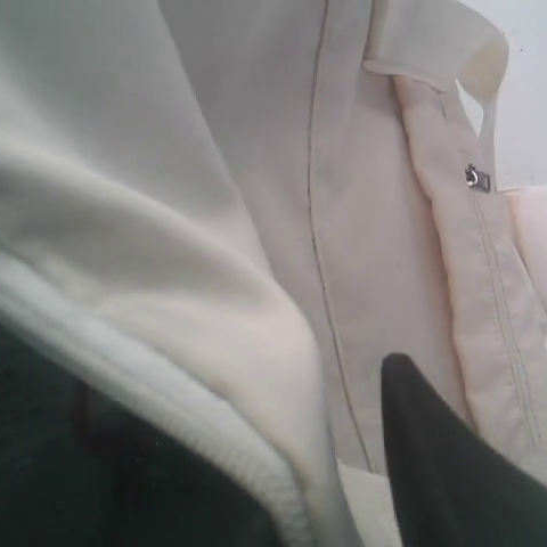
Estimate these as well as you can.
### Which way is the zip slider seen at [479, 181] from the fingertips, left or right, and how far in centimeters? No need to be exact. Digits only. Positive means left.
-7

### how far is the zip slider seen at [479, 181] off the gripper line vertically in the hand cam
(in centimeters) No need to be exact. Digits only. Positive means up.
1

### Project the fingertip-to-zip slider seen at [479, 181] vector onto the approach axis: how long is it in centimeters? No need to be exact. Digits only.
17

